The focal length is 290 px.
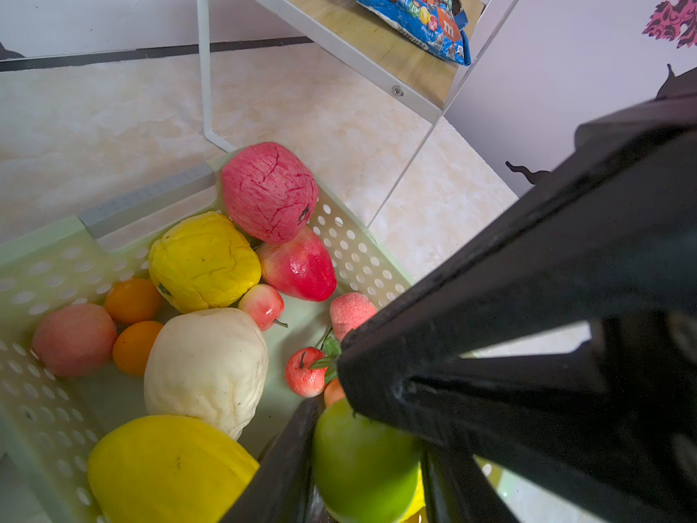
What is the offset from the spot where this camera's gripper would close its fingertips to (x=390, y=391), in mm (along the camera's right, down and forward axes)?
(4, -20, -30)

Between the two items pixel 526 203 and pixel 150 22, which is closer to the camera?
pixel 526 203

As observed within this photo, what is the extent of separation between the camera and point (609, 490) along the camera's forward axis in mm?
49

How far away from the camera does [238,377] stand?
0.612 feet

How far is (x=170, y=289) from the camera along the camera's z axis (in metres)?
0.207

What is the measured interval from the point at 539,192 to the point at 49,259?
23.6 centimetres

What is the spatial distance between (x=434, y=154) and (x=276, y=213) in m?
0.342

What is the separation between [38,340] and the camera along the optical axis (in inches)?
7.32

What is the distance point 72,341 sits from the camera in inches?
7.46

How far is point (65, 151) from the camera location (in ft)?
0.898

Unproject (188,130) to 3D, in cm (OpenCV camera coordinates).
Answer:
(-17.4, -13.5, 32.6)

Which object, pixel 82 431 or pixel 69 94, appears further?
pixel 69 94

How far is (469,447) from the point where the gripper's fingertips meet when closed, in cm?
4.1

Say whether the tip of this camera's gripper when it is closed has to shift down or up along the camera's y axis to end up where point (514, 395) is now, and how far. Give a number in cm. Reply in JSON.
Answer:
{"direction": "up", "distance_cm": 1.8}

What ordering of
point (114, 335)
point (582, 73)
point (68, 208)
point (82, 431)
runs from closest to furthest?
1. point (82, 431)
2. point (114, 335)
3. point (68, 208)
4. point (582, 73)

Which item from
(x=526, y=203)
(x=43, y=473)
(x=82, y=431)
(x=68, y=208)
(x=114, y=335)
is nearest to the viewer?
(x=526, y=203)

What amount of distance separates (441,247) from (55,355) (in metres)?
0.359

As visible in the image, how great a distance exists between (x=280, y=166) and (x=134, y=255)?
0.383 feet

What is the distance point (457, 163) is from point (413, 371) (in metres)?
0.478

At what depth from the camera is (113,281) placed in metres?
0.217

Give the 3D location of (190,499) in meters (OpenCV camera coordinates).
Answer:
(-0.067, 0.095, 0.134)

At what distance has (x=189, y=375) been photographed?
6.93 inches

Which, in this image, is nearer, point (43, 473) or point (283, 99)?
point (43, 473)

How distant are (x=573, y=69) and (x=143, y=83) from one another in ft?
1.909

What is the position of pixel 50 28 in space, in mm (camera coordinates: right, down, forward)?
(-313, -229, 318)

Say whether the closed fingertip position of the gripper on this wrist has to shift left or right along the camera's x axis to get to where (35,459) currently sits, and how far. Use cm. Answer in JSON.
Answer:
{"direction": "left", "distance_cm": 13.5}

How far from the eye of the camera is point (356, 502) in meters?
0.074
